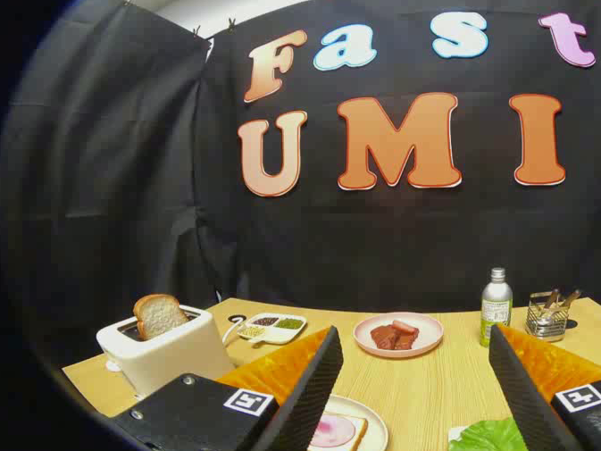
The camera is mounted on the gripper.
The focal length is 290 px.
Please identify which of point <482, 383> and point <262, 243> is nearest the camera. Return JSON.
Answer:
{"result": "point <482, 383>"}
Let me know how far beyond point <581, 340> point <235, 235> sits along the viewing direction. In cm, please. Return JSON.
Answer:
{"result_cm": 86.2}
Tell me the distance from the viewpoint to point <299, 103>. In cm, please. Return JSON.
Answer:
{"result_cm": 95.3}
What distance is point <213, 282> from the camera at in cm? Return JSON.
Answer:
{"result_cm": 125.5}
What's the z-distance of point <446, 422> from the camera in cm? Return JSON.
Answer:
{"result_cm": 29.1}
